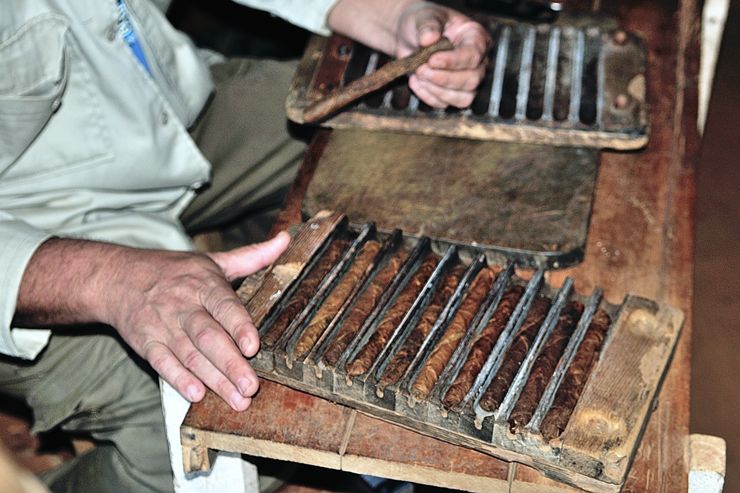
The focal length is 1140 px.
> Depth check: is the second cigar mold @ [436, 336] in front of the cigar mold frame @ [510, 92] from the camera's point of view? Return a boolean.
true
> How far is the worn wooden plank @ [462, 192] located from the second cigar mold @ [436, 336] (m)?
about 0.22 meters
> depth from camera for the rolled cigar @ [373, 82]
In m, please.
about 1.24 meters
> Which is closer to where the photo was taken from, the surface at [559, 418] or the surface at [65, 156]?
the surface at [559, 418]
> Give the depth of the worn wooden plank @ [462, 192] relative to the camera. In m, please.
about 1.21 meters
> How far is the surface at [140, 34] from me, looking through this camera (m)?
about 1.34 meters
